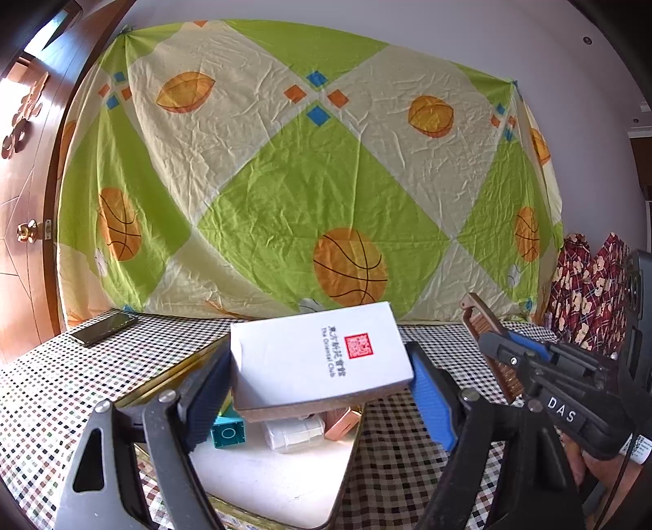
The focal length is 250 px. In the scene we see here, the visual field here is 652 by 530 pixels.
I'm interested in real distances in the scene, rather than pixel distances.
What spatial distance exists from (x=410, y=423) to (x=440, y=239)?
401mm

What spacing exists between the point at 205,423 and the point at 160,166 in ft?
1.721

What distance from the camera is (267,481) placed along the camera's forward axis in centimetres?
14.8

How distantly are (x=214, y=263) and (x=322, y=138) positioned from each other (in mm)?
331

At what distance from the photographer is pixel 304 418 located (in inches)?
7.90

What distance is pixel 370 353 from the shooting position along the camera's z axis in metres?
0.100

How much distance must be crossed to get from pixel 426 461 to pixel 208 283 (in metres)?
0.481

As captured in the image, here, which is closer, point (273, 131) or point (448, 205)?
point (273, 131)

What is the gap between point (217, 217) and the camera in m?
0.441

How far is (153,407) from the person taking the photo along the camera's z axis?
0.201ft

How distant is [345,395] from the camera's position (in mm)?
90

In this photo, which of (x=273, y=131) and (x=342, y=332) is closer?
(x=342, y=332)

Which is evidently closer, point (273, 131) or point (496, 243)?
point (273, 131)

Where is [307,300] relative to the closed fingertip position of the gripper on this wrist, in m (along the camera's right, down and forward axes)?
(-0.023, 0.008, 0.373)

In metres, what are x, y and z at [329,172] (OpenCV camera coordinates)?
(0.020, -0.204, 0.448)

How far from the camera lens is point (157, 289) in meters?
0.450

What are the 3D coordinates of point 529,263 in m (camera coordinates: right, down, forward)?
(0.616, -0.044, 0.534)

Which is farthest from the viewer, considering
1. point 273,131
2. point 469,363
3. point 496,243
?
point 496,243

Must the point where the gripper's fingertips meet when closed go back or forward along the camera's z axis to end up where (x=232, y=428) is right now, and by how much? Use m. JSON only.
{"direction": "forward", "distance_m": 0.052}

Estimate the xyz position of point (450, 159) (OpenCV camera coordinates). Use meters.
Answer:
(0.305, -0.277, 0.473)

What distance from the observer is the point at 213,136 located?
1.322 ft

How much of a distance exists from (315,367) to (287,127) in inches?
18.42

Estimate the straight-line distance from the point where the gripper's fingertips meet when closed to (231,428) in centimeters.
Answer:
13.4

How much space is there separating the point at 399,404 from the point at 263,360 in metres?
0.245

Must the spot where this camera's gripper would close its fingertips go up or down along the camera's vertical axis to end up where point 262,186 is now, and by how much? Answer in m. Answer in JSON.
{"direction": "up", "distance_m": 0.208}

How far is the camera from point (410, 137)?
45.5cm

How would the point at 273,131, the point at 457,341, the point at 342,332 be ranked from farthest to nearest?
1. the point at 457,341
2. the point at 273,131
3. the point at 342,332
